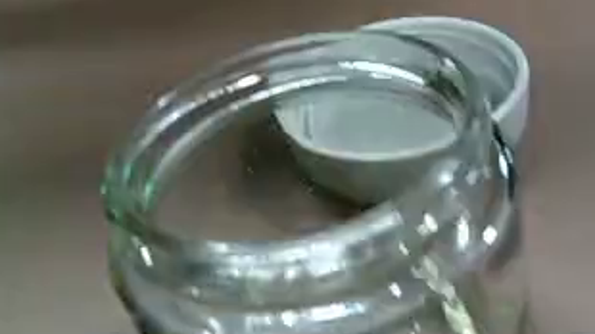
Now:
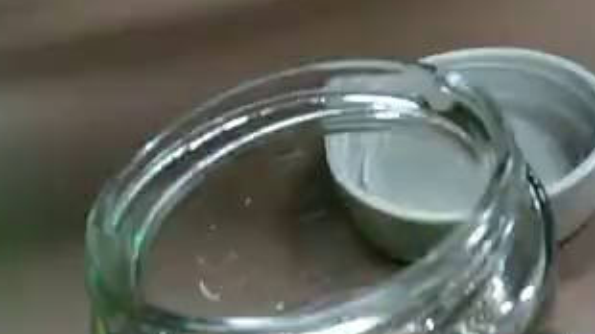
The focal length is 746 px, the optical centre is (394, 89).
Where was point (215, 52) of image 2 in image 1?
[187, 20]
